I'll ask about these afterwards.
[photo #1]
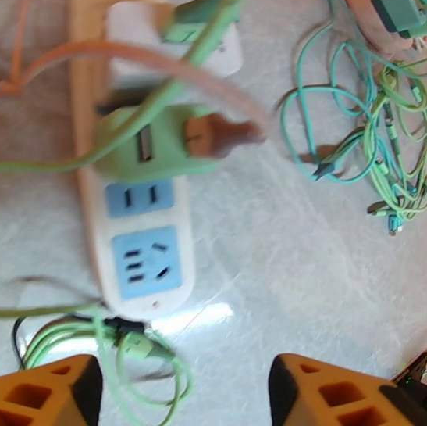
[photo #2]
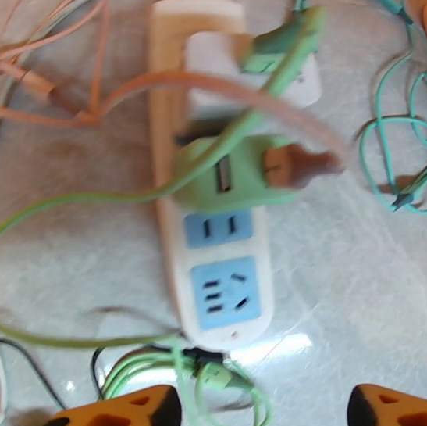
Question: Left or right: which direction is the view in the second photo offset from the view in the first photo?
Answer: left

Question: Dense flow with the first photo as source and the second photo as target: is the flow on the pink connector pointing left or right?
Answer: right

